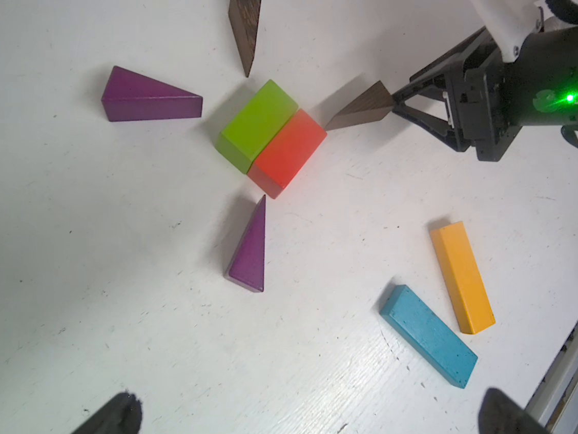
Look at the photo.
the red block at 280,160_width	1.1 in
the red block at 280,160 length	2.5 in
